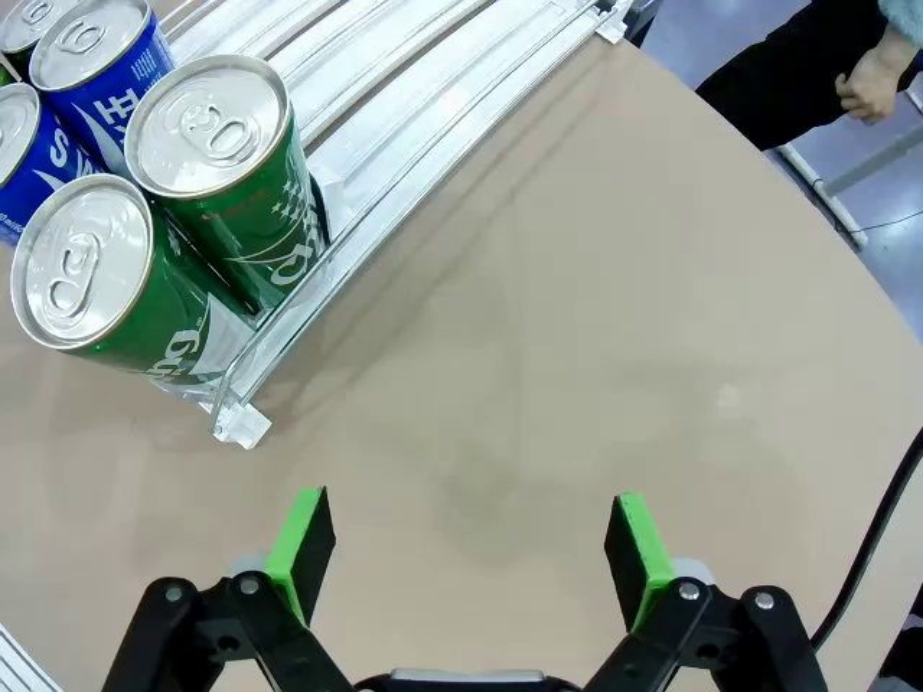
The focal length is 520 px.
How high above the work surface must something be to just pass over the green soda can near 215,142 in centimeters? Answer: 14.0 centimetres
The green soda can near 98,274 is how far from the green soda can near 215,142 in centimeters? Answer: 4.9 centimetres
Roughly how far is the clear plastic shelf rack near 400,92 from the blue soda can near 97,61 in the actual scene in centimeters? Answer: 19.2 centimetres
